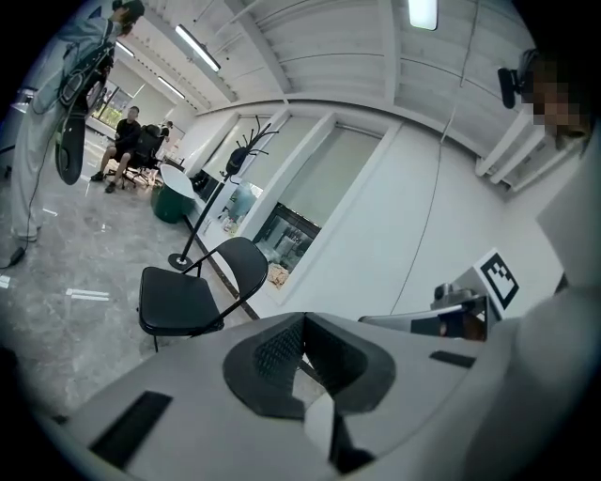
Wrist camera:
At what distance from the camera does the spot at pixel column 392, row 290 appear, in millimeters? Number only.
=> 951
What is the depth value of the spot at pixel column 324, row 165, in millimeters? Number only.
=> 1591
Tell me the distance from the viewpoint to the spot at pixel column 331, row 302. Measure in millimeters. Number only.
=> 1105
